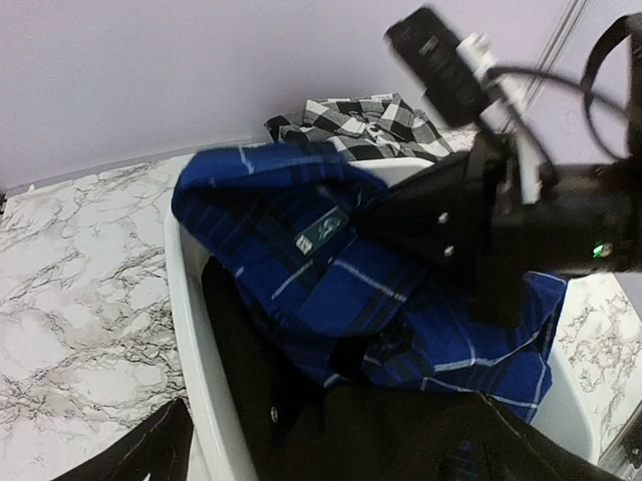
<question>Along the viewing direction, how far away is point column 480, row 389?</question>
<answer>7.6in</answer>
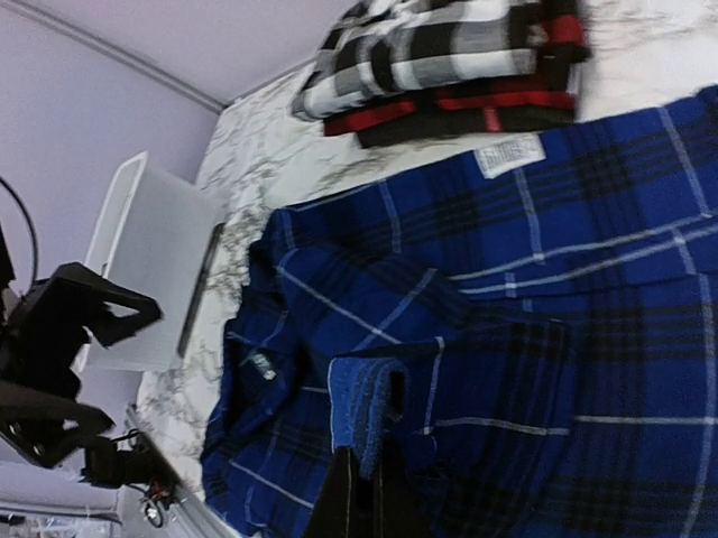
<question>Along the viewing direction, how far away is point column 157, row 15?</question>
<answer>21.3in</answer>
